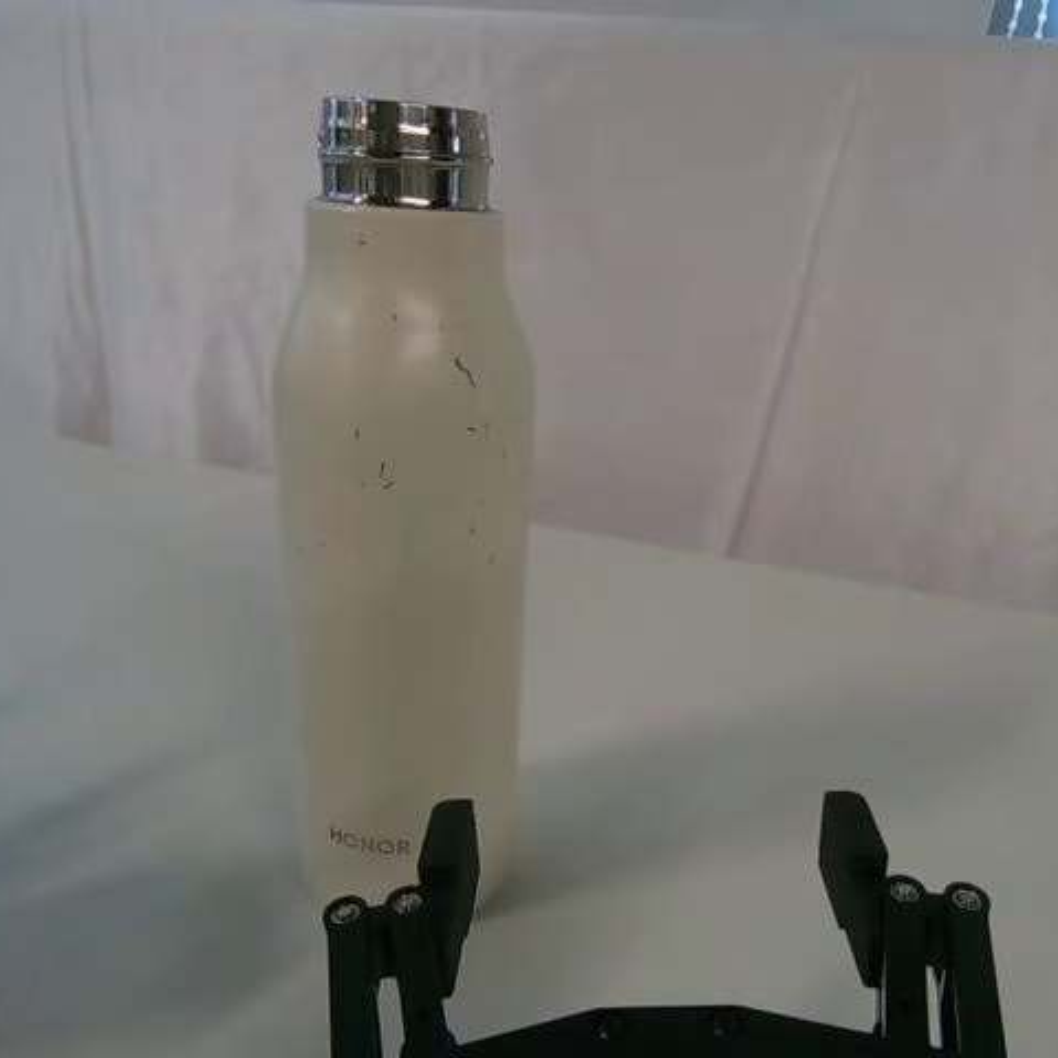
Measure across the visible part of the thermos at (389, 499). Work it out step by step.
True size ≈ 6.0 cm
Endpoints: (281, 499), (527, 499)
Size in the image = 527 - 281 = 246 px
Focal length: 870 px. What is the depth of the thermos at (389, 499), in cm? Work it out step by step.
Distance = focal length * true size / size in the image = 870 * 6.0 / 246 = 21.2 cm
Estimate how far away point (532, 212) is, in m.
0.545
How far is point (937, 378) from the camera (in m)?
0.521
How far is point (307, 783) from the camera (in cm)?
23.8
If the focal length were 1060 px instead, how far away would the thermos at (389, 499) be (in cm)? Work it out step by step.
Distance = focal length * true size / size in the image = 1060 * 6.0 / 246 = 25.9 cm
